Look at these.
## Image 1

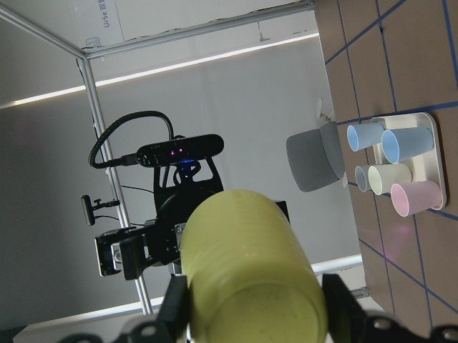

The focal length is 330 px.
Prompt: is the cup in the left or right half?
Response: right

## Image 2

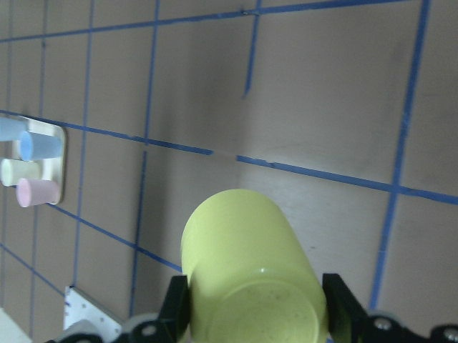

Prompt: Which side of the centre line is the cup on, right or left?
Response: left

